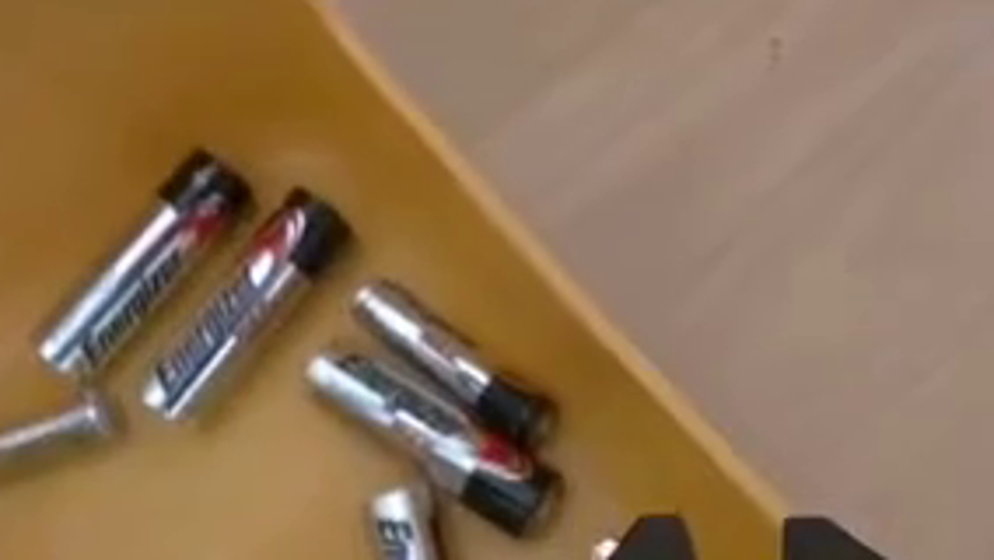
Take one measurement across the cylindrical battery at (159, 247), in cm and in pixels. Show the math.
True span ≈ 5.0 cm
Edge pixels: (50, 365), (229, 173)
Span in pixels = √((229 − 50)² + (365 − 173)²) = 262 px
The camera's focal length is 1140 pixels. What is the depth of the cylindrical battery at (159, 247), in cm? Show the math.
Depth = focal length × true span / span in pixels = 1140 × 5.0 / 262 = 21.8 cm
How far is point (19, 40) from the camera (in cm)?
19.5
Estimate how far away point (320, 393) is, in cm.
21.4
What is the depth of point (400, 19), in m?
0.245
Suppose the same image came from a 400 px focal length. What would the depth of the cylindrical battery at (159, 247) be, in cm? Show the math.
Depth = focal length × true span / span in pixels = 400 × 5.0 / 262 = 7.6 cm
